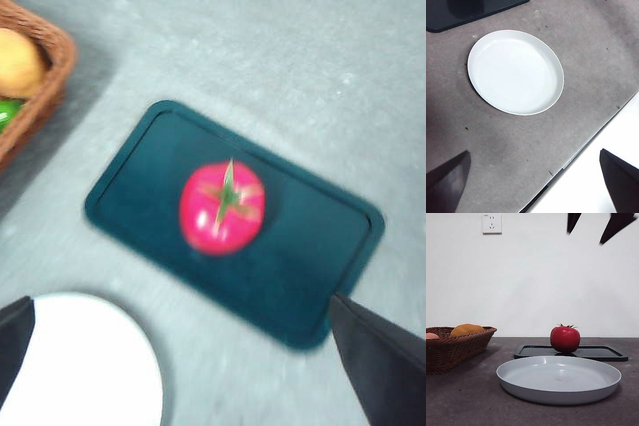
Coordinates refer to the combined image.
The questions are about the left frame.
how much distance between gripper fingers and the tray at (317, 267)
11.2 inches

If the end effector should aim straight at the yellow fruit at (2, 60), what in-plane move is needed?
Left by 6.6 inches and up by 2.7 inches

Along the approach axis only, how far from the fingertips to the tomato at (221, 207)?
8.1 inches

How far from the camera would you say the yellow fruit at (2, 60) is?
14.8 inches

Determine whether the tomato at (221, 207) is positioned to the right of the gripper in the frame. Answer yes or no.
Yes

